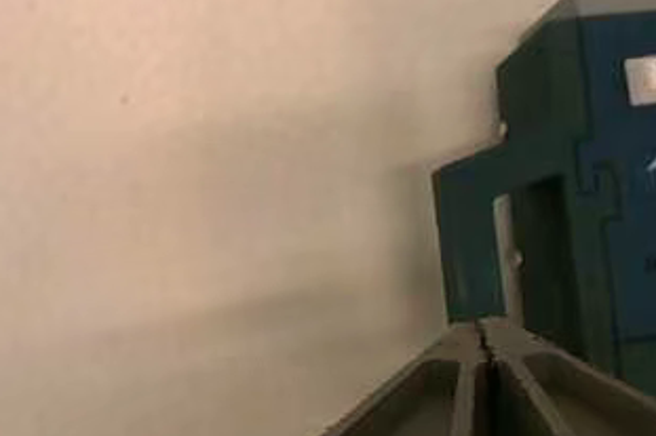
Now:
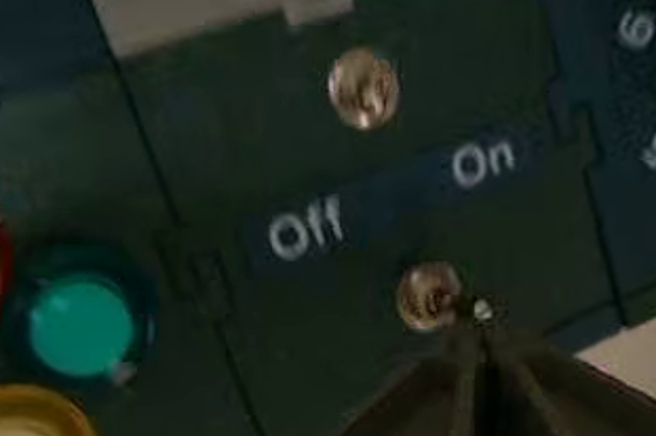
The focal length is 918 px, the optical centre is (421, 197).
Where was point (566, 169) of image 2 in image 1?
out of view
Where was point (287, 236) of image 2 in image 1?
out of view
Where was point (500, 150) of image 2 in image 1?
out of view
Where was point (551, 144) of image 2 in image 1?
out of view
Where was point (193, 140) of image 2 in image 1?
out of view
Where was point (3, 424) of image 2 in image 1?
out of view
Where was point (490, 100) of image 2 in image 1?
out of view
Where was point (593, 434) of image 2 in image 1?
on the gripper
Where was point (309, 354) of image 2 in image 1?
out of view
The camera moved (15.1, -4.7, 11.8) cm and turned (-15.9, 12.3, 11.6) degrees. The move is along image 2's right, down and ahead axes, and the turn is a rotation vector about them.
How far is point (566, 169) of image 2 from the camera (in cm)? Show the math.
Same point in image 1: out of view, so can't triangulate
Estimated depth ≈ 23.4 cm
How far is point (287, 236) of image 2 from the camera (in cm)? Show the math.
Same point in image 1: out of view, so can't triangulate
Estimated depth ≈ 21.1 cm
